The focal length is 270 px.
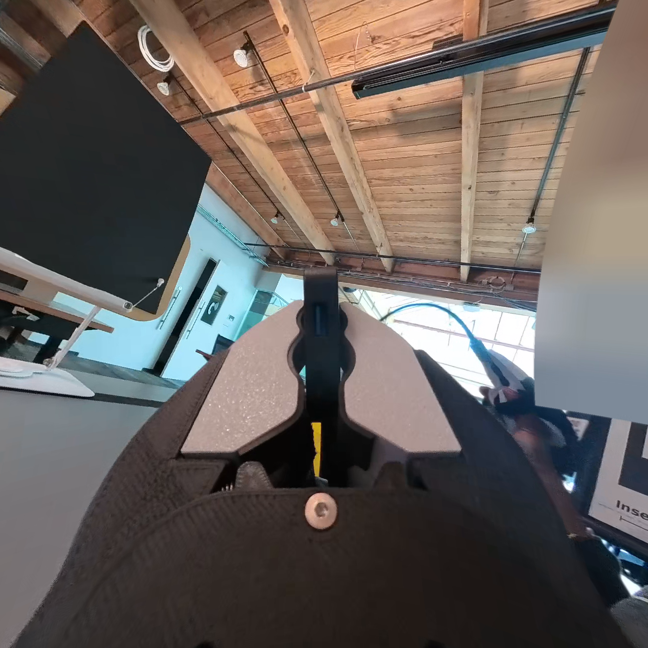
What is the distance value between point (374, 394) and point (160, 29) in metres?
3.695

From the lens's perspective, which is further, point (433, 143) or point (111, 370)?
point (111, 370)

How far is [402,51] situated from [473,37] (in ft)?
2.128

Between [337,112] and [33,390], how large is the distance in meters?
3.187

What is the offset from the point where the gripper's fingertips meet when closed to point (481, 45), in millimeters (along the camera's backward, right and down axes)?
(-1474, 938, -1648)

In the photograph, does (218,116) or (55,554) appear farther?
(218,116)

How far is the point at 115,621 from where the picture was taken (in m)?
0.038

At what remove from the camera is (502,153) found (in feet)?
8.305

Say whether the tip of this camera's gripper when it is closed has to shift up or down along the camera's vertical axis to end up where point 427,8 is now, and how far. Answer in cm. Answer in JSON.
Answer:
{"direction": "up", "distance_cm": 212.6}

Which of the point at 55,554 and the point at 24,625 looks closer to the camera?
the point at 24,625

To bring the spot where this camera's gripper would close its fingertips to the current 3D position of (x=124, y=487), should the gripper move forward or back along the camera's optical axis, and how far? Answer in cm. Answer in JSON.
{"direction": "back", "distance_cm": 8.7}

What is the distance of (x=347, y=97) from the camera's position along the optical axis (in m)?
2.580

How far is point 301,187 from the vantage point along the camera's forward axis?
407.2 centimetres

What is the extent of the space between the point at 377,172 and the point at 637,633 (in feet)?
12.279

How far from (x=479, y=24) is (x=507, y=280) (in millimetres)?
3242

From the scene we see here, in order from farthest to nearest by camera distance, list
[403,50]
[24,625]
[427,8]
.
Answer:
1. [403,50]
2. [427,8]
3. [24,625]

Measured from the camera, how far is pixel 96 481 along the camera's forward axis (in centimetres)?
24.9

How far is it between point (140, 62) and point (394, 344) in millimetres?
4672

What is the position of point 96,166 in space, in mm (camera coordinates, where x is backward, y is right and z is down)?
(-467, -391, -271)

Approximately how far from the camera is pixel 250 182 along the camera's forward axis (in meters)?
4.391

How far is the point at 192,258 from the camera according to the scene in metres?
4.975

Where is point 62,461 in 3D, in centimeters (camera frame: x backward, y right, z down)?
(-25.6, -24.6, 13.0)

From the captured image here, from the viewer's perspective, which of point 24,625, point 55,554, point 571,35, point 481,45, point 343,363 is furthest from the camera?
point 481,45

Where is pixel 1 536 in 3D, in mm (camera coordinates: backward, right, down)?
(-164, -195, 129)

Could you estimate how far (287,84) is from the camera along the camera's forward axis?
268.9 cm

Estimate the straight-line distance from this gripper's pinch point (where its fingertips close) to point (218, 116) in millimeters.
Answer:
3868

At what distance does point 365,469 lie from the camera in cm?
7.4
